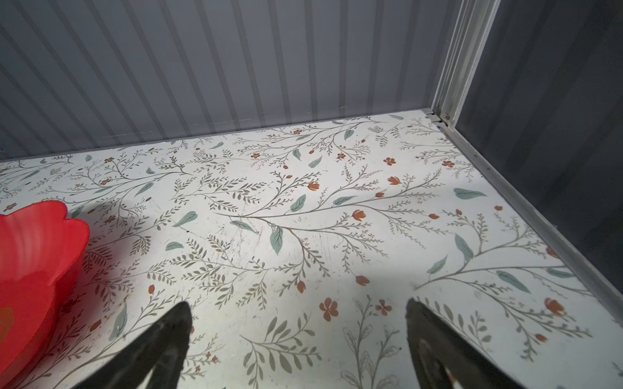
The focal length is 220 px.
### Give me the side offset to the red scalloped fruit bowl at (44, 241), measured from the fingertips.
Options: right 0.300 metres | left 0.300 metres
left 0.300 metres

### Please estimate how far the red scalloped fruit bowl at (44, 241) lies ahead of the gripper tips along its pointing axis.
Options: 0.040 metres | 0.021 metres | 0.145 metres | 0.076 metres
0.145 metres

